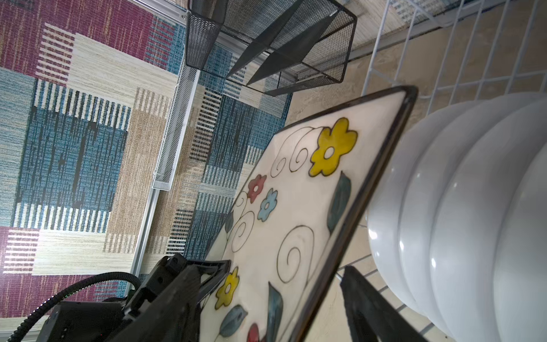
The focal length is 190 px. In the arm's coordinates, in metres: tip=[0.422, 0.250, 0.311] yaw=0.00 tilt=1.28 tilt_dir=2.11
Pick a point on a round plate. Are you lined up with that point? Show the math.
Round plate: at (475, 202)
Going straight down, the gripper lands at: (313, 280)
Gap right in the image ≈ 0.058 m
Gap up in the image ≈ 0.041 m
Image right, in the arm's axes = (cos(yaw), sin(yaw)) = (cos(0.00), sin(0.00)) = (1.000, 0.000)
Image up, in the arm's axes = (-sin(yaw), cos(yaw)) = (0.000, 1.000)
Move = gap right × image right + gap up × image up = 0.058 × (1.000, 0.000) + 0.041 × (0.000, 1.000) = (0.058, 0.041) m
Target = tip + move = (0.422, 0.250) + (0.058, 0.041) = (0.480, 0.291) m
Distance to move = √(0.058² + 0.041²) = 0.071 m
Lined up (within 0.02 m)? 0.071 ≥ 0.02, so no
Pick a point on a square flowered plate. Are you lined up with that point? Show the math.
Square flowered plate: at (300, 202)
Going straight down, the gripper lands at: (313, 280)
Gap right in the image ≈ -0.023 m
Gap up in the image ≈ 0.052 m
Image right, in the arm's axes = (cos(yaw), sin(yaw)) = (cos(0.00), sin(0.00)) = (1.000, 0.000)
Image up, in the arm's axes = (-sin(yaw), cos(yaw)) = (0.000, 1.000)
Move = gap right × image right + gap up × image up = -0.023 × (1.000, 0.000) + 0.052 × (0.000, 1.000) = (-0.023, 0.052) m
Target = tip + move = (0.422, 0.250) + (-0.023, 0.052) = (0.399, 0.302) m
Distance to move = √((-0.023)² + 0.052²) = 0.057 m
Lined up (within 0.02 m)? 0.057 ≥ 0.02, so no
